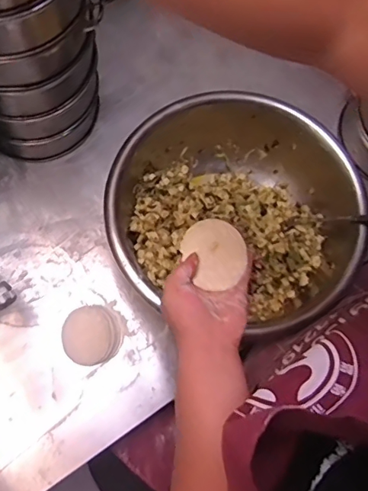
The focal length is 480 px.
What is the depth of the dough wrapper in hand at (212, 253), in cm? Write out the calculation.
Edges: (213, 218), (213, 291)
True span: about 8.1 cm
Span in the image = 291 - 218 = 73 px
Distance from the camera = focal length * true span / span in the image = 480 * 8.1 / 73 = 53.3 cm
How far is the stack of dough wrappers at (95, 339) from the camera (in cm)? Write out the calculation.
Edges: (61, 335), (123, 335)
True span: about 8.5 cm
Span in the image = 123 - 61 = 62 px
Distance from the camera = focal length * true span / span in the image = 480 * 8.5 / 62 = 65.8 cm
